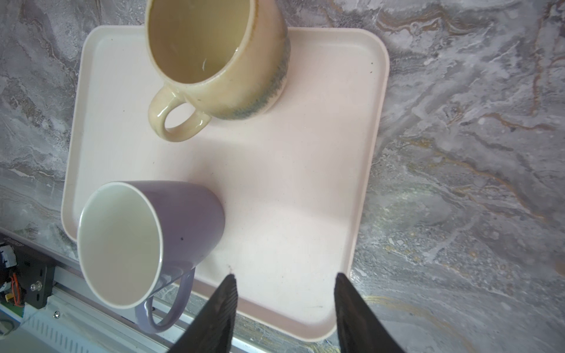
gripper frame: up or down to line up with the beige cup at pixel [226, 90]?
To aim directly at the beige cup at pixel [226, 90], the end effector must shift, in its own frame, up.
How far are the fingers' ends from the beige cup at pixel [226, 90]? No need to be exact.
The beige cup at pixel [226, 90] sits 114 millimetres from the gripper's fingertips.
